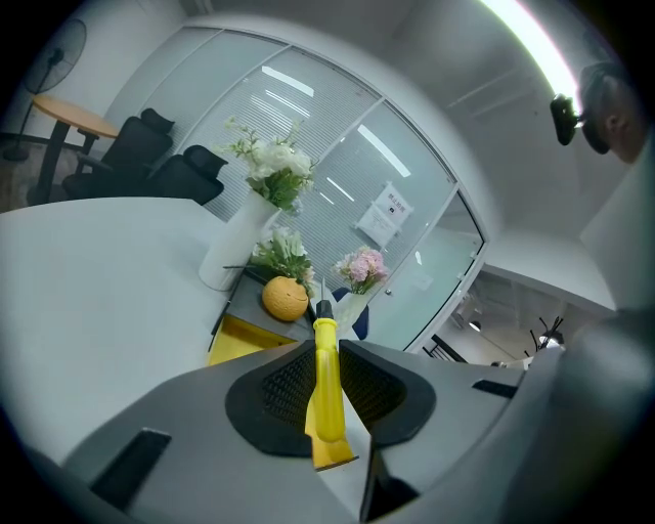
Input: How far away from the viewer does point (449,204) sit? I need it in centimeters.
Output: 138.5cm
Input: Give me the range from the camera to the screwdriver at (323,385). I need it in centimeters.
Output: 9.3cm
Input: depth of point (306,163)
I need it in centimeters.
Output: 22.4cm
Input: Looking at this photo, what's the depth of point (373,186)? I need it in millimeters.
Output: 1162mm
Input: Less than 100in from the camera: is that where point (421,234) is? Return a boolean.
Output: true
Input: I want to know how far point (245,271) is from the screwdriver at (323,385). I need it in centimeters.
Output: 31.6cm
